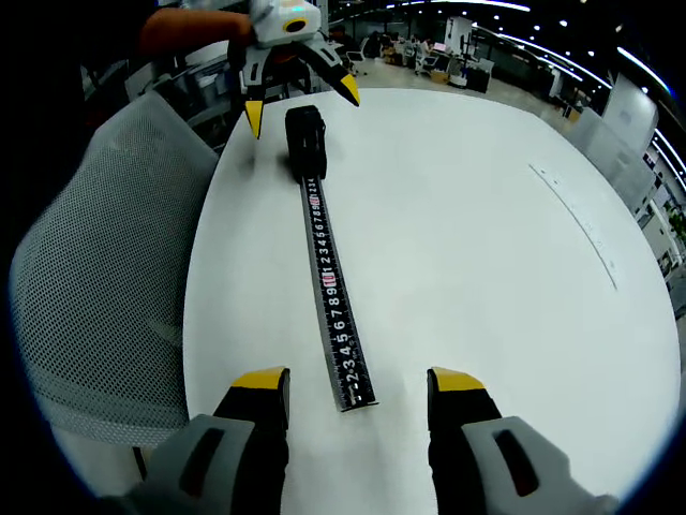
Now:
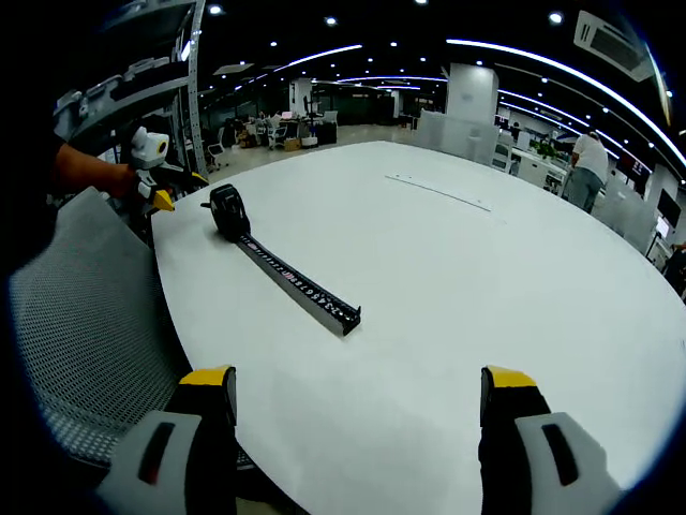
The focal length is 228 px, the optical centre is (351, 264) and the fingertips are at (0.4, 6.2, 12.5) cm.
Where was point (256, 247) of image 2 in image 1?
[318, 204]
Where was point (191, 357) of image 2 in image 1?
[186, 325]
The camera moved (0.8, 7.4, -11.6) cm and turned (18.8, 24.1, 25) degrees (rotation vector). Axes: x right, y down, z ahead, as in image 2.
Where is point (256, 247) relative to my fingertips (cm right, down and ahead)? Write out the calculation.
Match in image 1: (318, 204)
Lens distortion: small
Without the rotation = (318, 204) rotated by (-18.8, -24.1, -25) degrees = (201, 321)
Parallax in y = 321 - 247 = 74 px
Pixels from centre = 321 - 264 = 57 px
Depth = (focal length * move down - pixels from centre * move ahead) / parallax = (228 * 7.4 - 57 * (-11.6)) / 74 = (1687.2 - (-661.2)) / 74 = 2348.4 / 74 = 31.7 cm
Right of the camera ≈ -14.1 cm
Down from the camera ≈ -2.5 cm
From the fingertips = (right, down, depth) - fingertips = (-14.1, -2.5, 31.7) - (0.4, 6.2, 12.5) = (-14.5, -8.7, 19.2) cm
Between the fingers? no
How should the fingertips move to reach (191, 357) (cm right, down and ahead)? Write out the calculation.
Match in image 1: (186, 325)
Lens distortion: too large to triangulate
Depth ≈ 18.0 cm
Right of the camera ≈ -16.7 cm
Down from the camera ≈ 9.8 cm
From the fingertips = (right, down, depth) - fingertips = (-16.7, 9.8, 18.0) - (0.4, 6.2, 12.5) = (-17.1, 3.6, 5.5) cm
Between the fingers? no
